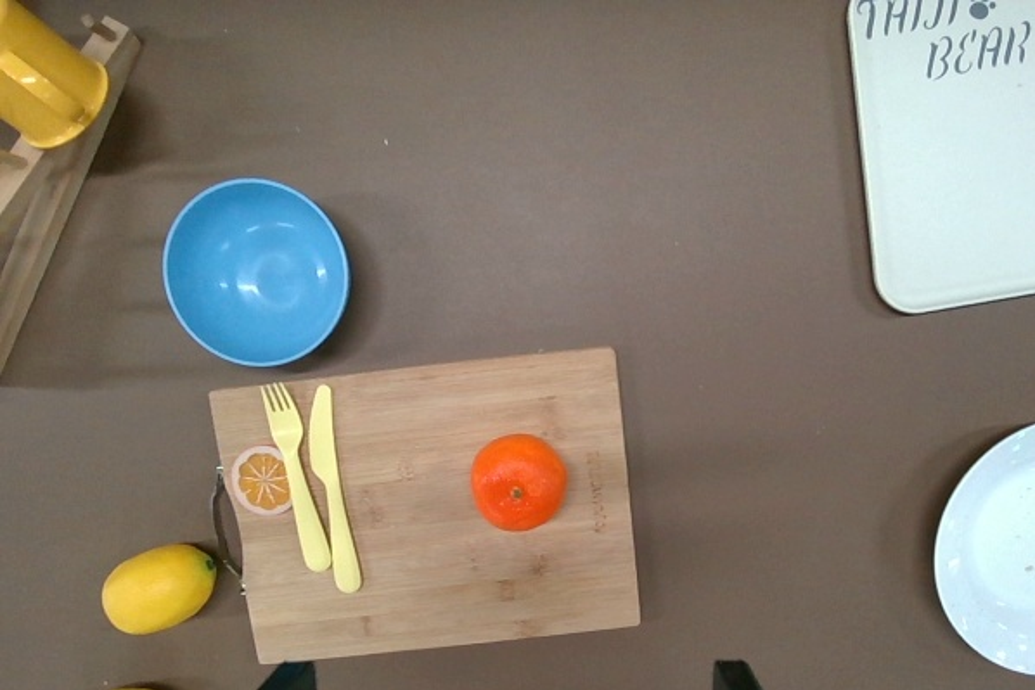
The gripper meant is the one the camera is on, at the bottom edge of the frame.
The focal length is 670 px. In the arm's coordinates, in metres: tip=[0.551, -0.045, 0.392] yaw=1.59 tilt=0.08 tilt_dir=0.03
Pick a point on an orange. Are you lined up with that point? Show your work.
Orange: pixel (516, 476)
Spot straight below the gripper: (546, 419)
Error right in the picture ≈ -0.021 m
Error up in the picture ≈ -0.033 m
Picture right, in the arm's axes = (cos(yaw), sin(yaw)) = (cos(1.59), sin(1.59)) = (-0.019, 1.000)
Picture up, in the arm's axes = (-sin(yaw), cos(yaw)) = (-1.000, -0.019)
Move = error right × picture right + error up × picture up = -0.021 × (-0.019, 1.000) + (-0.033) × (-1.000, -0.019) = (0.033, -0.020) m
Goal = tip + move = (0.551, -0.045) + (0.033, -0.020) = (0.584, -0.065) m
Distance to move = √(0.033² + (-0.020)²) = 0.039 m
Lined up (within 0.02 m)? 0.039 ≥ 0.02, so no
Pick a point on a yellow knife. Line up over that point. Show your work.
Yellow knife: pixel (321, 431)
Spot straight below the gripper: (546, 419)
Error right in the picture ≈ -0.181 m
Error up in the picture ≈ -0.005 m
Picture right, in the arm's axes = (cos(yaw), sin(yaw)) = (cos(1.59), sin(1.59)) = (-0.019, 1.000)
Picture up, in the arm's axes = (-sin(yaw), cos(yaw)) = (-1.000, -0.019)
Move = error right × picture right + error up × picture up = -0.181 × (-0.019, 1.000) + (-0.005) × (-1.000, -0.019) = (0.008, -0.181) m
Goal = tip + move = (0.551, -0.045) + (0.008, -0.181) = (0.559, -0.226) m
Distance to move = √(0.008² + (-0.181)²) = 0.181 m
Lined up to begin with (within 0.02 m)? 0.181 ≥ 0.02, so no
